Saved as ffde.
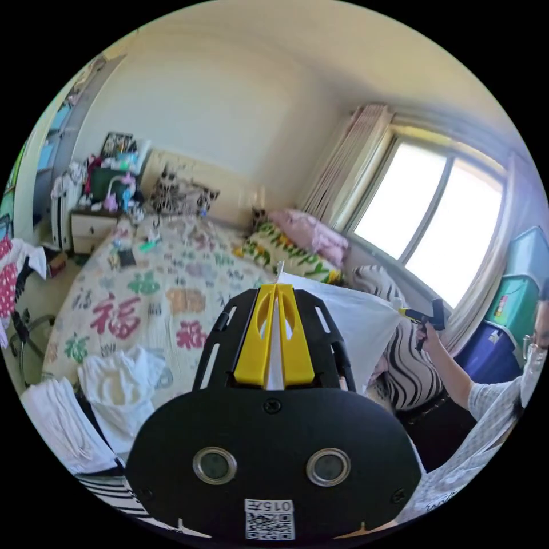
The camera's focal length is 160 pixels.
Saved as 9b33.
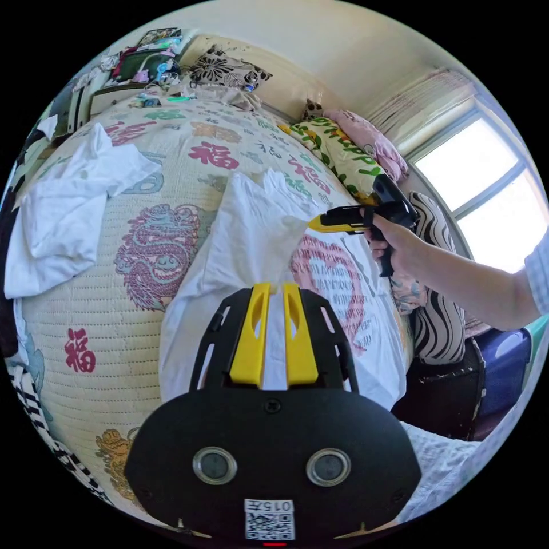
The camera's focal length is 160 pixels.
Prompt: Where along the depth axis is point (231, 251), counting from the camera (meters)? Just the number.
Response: 0.21

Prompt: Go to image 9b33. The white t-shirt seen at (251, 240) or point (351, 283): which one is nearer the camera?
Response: white t-shirt seen at (251, 240)

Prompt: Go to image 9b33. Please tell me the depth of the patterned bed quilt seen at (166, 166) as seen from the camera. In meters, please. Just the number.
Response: 0.21

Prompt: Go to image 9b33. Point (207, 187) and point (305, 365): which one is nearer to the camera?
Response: point (305, 365)

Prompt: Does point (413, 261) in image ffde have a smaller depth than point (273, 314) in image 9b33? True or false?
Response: false

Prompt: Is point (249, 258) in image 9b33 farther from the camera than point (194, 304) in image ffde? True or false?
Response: false

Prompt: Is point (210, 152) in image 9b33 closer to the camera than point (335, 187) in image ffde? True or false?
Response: true

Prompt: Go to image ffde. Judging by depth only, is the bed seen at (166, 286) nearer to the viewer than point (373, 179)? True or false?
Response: true

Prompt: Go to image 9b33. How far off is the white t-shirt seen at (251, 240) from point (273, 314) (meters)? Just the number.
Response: 0.11

